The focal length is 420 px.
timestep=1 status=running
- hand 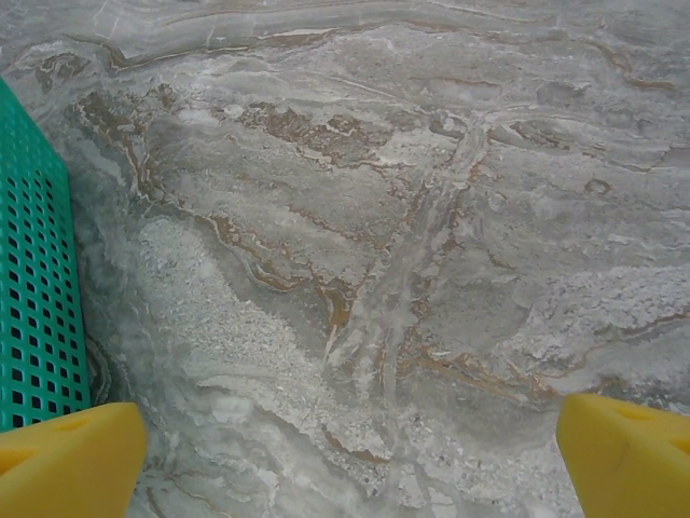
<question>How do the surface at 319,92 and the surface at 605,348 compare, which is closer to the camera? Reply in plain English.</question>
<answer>The closer one is the surface at 605,348.</answer>
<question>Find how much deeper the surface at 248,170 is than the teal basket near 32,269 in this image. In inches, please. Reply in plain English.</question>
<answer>2.9 inches farther.</answer>
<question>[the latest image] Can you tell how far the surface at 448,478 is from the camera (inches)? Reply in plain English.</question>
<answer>About 8.4 inches from the camera.</answer>
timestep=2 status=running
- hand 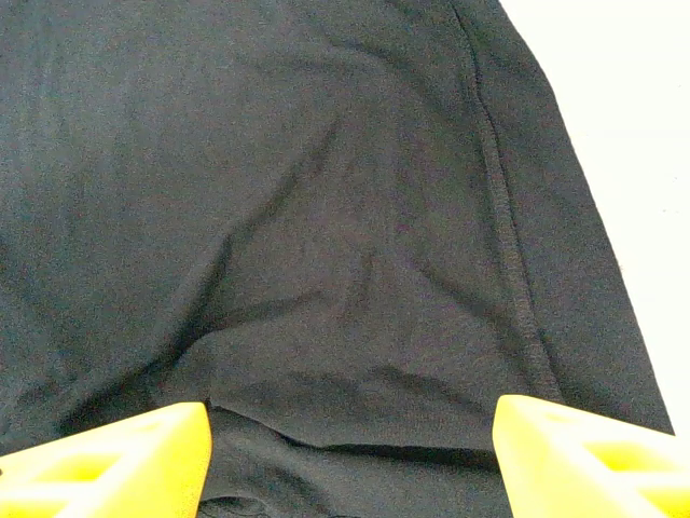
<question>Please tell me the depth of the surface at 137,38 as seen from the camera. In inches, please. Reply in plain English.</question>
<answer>Looks like 11.7 inches.</answer>
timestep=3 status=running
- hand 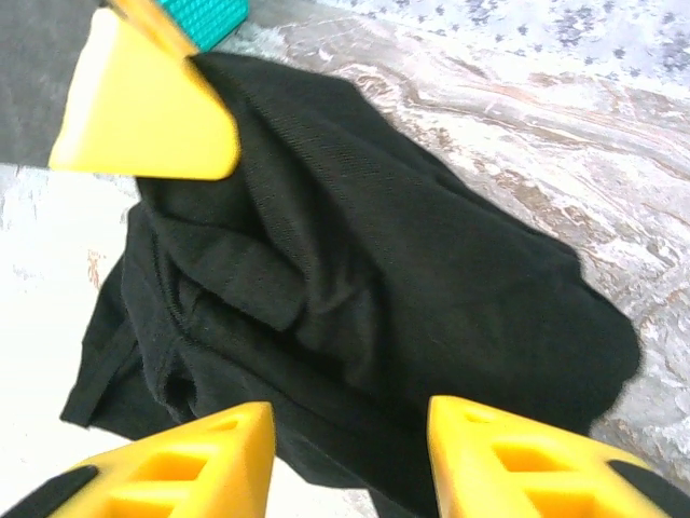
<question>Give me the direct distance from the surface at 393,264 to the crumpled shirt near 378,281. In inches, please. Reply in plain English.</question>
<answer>Around 0.4 inches, point to point.</answer>
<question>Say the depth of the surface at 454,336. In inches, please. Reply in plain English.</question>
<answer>4.6 inches or so.</answer>
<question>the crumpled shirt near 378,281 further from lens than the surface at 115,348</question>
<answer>No</answer>
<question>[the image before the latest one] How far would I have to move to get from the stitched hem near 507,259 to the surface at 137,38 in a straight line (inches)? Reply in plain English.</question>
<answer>Estimated: 11.5 inches.</answer>
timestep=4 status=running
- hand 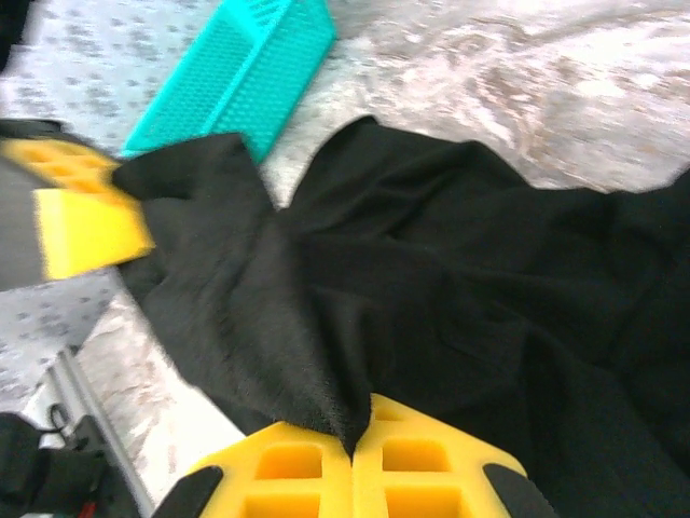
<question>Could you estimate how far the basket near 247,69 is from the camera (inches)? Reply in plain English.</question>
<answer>Close to 20.2 inches.</answer>
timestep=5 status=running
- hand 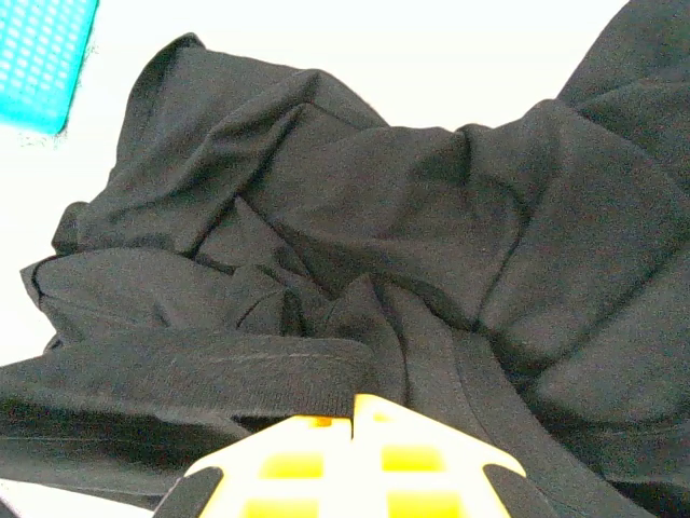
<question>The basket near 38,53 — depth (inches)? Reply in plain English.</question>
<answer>Roughly 16.3 inches from the viewpoint.</answer>
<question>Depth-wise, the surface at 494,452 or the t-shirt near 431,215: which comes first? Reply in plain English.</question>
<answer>Should be the surface at 494,452.</answer>
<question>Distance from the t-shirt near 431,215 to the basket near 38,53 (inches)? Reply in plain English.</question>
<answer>roughly 16.9 inches</answer>
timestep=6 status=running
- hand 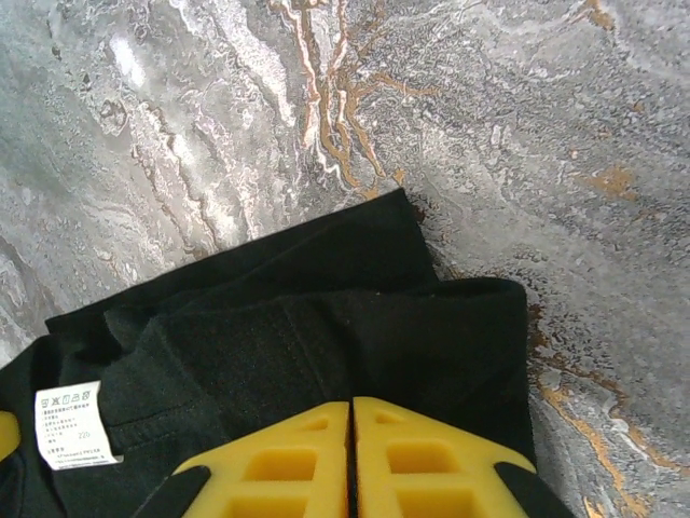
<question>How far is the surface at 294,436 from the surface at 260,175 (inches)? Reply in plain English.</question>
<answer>Around 4.0 inches, point to point.</answer>
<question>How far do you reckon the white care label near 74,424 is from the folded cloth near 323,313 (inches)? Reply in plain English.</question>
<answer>The distance is about 3.6 inches.</answer>
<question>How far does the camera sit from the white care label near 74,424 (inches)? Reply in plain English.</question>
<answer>It's roughly 5.2 inches from the lens.</answer>
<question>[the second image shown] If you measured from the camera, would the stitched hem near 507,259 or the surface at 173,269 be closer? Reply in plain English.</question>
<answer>The stitched hem near 507,259 sits closer.</answer>
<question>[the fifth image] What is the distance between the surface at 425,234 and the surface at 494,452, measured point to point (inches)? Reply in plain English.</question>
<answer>~7.5 inches</answer>
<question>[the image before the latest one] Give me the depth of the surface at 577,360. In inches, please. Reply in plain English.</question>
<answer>That's 7.8 inches.</answer>
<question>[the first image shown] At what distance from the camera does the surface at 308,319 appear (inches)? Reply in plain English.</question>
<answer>It's 10.1 inches away.</answer>
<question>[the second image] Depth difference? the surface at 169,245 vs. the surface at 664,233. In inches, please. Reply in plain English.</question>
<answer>Roughly 3.8 inches farther from the camera.</answer>
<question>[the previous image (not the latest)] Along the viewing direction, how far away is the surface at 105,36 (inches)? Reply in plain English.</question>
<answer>That's 17.9 inches.</answer>
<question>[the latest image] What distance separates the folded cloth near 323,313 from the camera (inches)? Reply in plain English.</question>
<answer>It's about 4.3 inches away.</answer>
